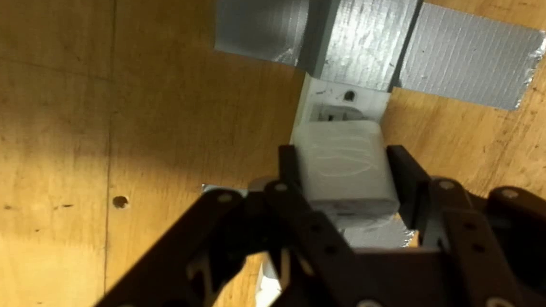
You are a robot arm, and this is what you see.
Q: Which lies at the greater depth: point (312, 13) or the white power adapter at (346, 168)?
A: The farther one is point (312, 13).
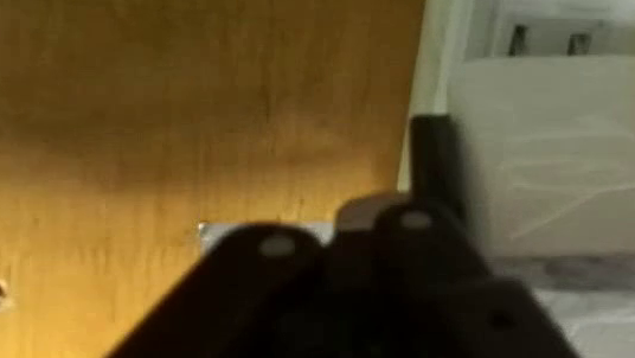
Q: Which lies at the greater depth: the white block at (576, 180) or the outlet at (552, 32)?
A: The farther one is the outlet.
